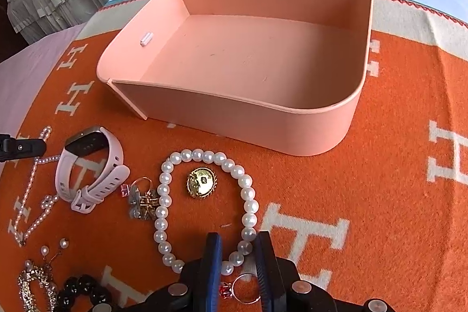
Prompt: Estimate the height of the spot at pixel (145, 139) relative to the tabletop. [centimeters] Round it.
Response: About 0 centimetres.

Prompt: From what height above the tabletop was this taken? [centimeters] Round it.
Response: About 13 centimetres.

